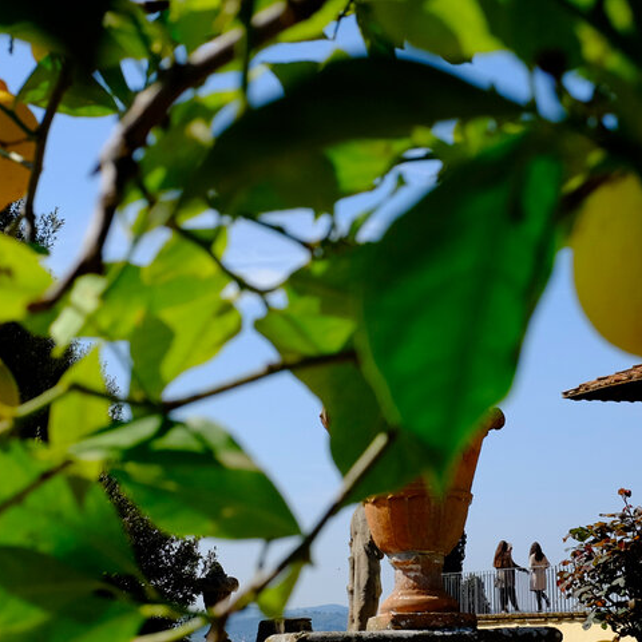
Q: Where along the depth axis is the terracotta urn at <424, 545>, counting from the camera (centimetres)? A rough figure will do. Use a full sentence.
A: Looking through the camera, the terracotta urn at <424, 545> is about 410 centimeters away.
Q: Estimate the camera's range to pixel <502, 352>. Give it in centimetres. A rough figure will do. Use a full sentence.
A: Pixel <502, 352> lies at roughly 90 centimeters from the camera.
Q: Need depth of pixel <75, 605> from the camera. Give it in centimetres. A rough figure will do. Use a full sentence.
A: The camera is separated from pixel <75, 605> by 100 centimeters.
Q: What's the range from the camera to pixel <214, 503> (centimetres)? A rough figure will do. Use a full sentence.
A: From the look of it, pixel <214, 503> is 103 centimeters from the camera.
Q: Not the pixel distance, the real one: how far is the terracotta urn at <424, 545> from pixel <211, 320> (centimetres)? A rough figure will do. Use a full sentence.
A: The terracotta urn at <424, 545> and pixel <211, 320> are 307 centimeters apart.
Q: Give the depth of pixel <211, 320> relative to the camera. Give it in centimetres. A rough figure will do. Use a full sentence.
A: The estimated depth of pixel <211, 320> from the camera is 108 centimeters.
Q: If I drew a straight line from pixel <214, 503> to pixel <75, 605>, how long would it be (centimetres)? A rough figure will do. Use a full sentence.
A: The distance of pixel <214, 503> from pixel <75, 605> is about 11 centimeters.
